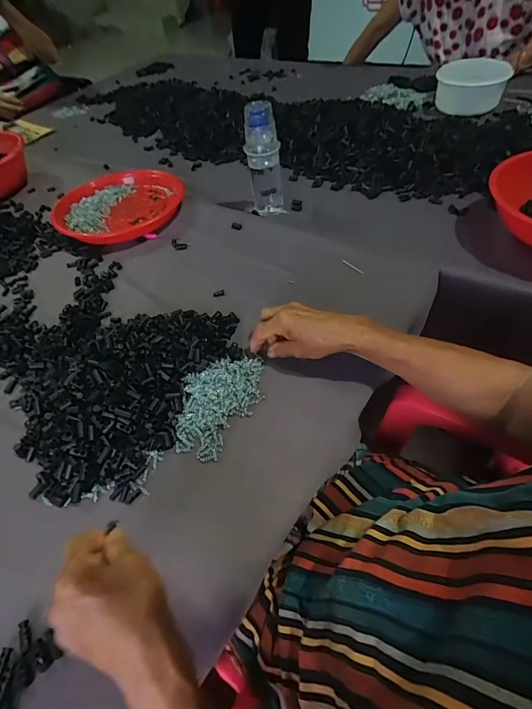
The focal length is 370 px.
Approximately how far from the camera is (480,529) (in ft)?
0.88

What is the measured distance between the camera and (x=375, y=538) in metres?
0.34

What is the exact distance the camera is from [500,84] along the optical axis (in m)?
0.84

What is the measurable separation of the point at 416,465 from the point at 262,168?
1.872 feet

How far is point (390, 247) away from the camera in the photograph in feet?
2.07

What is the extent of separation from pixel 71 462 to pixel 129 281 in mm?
330

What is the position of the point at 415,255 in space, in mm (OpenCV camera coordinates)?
(246, -162, 615)

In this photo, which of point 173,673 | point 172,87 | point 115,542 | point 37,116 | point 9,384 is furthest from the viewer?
point 37,116

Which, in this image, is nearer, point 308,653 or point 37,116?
point 308,653

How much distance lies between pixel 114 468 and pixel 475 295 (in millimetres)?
545

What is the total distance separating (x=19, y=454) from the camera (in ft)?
1.43

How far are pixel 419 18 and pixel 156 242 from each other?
1.06 meters

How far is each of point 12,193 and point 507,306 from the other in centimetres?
105.2

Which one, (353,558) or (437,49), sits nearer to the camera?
(353,558)

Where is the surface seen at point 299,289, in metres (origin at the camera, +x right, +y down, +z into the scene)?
(0.053, -0.105, 0.601)

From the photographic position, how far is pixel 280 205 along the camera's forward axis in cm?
75.7

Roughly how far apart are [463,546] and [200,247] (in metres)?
0.58

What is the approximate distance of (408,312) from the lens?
58.3 centimetres

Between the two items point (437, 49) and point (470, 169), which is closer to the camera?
point (470, 169)

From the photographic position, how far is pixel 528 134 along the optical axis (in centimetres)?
79.0

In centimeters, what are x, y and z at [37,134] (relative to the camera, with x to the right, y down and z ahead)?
(-68.8, -66.3, 112.8)

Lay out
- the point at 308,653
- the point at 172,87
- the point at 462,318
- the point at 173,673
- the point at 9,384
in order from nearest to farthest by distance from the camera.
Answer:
1. the point at 173,673
2. the point at 308,653
3. the point at 9,384
4. the point at 462,318
5. the point at 172,87

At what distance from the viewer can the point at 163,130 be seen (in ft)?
3.41
